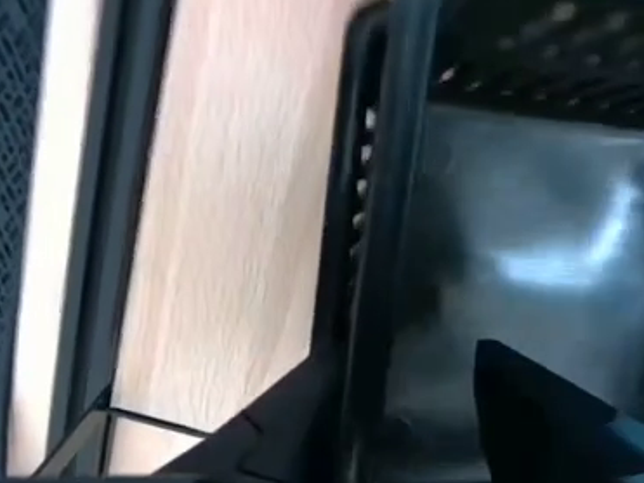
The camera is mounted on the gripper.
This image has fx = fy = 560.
what is distance of the top black basket seen at (613, 264) to the camera
Report lengths in m.
0.150
Seen from the camera, which is farther off, the spot at (556, 482) or the spot at (285, 223)?
spot at (285, 223)
I want the one farther from the camera, the spot at (440, 456) or the spot at (377, 205).
spot at (440, 456)
